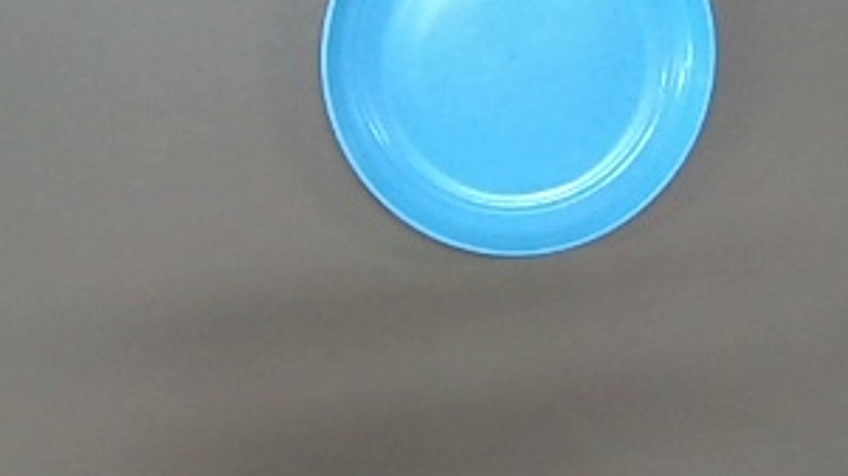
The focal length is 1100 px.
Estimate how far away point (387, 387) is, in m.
0.608
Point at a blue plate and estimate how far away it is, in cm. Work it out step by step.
Location: (516, 54)
Endpoints: (325, 56), (714, 56)
Size in pixels = 714 - 325 = 389 px
Actual size ~ 19.5 cm
Depth = focal length * actual size / size in pixels = 1100 * 19.5 / 389 = 55.1 cm
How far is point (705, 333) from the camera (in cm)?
60.5
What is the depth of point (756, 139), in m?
0.582
